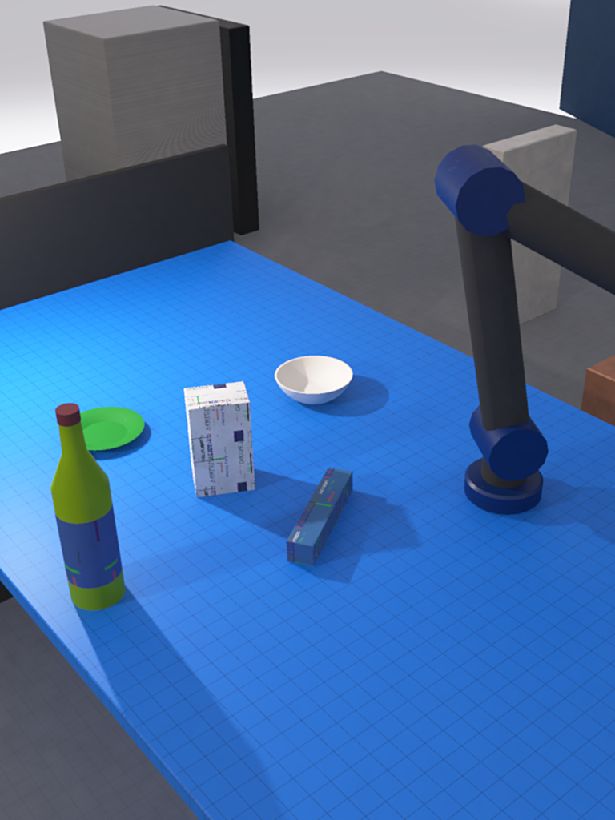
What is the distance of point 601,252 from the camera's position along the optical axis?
129.7cm

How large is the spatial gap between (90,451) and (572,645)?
86.3 cm

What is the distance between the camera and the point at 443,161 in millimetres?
1352

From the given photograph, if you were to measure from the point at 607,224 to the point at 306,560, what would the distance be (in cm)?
368.5

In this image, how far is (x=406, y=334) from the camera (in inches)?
82.02

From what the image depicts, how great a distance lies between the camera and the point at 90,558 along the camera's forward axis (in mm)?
1341

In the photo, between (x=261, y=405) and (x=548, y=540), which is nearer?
(x=548, y=540)

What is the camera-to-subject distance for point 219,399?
154.6 cm

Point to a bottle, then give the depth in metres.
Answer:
[85,519], 1.308 metres

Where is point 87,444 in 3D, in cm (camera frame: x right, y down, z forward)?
(-38.0, 5.9, 174.3)

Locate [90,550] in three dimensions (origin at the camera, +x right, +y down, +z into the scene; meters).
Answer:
(-0.287, 0.186, 1.335)

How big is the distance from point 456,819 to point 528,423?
614 mm

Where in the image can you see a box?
(319, 516)

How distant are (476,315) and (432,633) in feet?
1.443

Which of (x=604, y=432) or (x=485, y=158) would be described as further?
(x=604, y=432)

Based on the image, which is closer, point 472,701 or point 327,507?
point 472,701

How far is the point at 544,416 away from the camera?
1.795 metres

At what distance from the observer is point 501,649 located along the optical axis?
130.7cm

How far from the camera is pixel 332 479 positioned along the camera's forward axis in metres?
1.579
